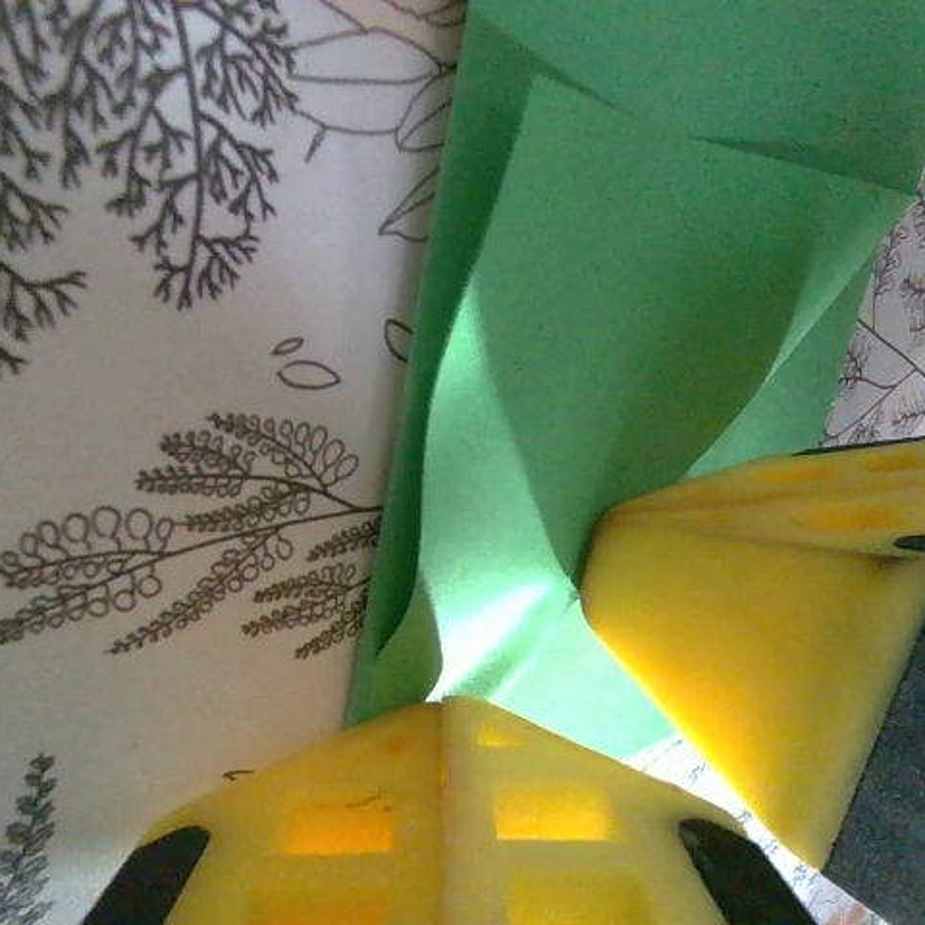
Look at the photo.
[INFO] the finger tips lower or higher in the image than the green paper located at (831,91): Lower.
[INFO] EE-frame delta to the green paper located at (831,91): Right 0.05 meters, up 0.07 meters, forward 0.04 meters.
